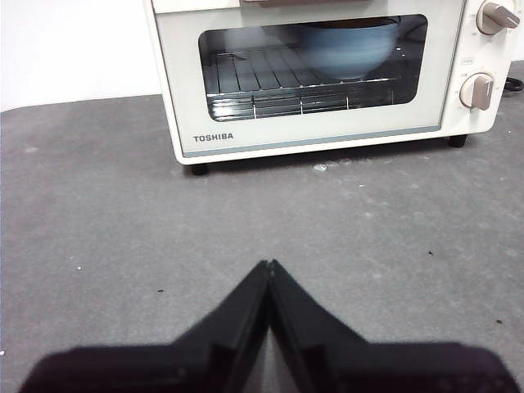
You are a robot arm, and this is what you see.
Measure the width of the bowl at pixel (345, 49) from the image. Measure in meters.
0.054

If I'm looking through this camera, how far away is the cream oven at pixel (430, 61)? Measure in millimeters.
373

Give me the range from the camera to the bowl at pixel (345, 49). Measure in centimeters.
35.8

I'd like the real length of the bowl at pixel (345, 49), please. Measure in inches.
3.6

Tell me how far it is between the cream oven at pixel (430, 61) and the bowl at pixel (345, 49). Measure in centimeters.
8.9

